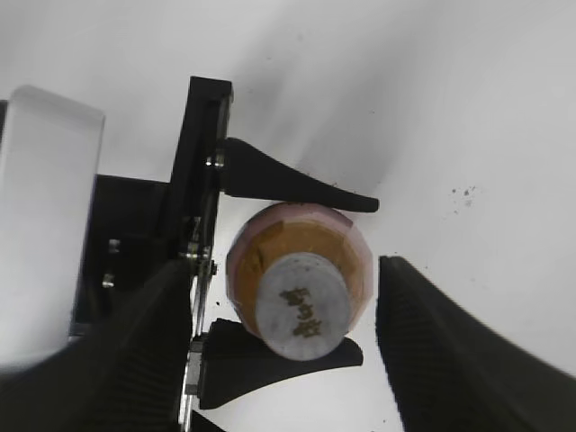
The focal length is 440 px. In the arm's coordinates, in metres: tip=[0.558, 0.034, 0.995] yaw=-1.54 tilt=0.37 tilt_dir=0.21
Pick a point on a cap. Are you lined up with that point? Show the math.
Cap: at (301, 307)
Spot straight below the gripper: (286, 286)
Offset right in the image ≈ 0.005 m
Offset up in the image ≈ -0.006 m
Image right, in the arm's axes = (cos(yaw), sin(yaw)) = (cos(-1.54), sin(-1.54)) = (0.031, -1.000)
Image up, in the arm's axes = (-sin(yaw), cos(yaw)) = (1.000, 0.031)
Move = offset right × image right + offset up × image up = 0.005 × (0.031, -1.000) + (-0.006) × (1.000, 0.031) = (-0.006, -0.005) m
Target = tip + move = (0.558, 0.034) + (-0.006, -0.005) = (0.552, 0.029) m
Length of the move = √((-0.006)² + (-0.005)²) = 0.008 m
Lined up (within 0.02 m)? 0.008 < 0.02, so yes
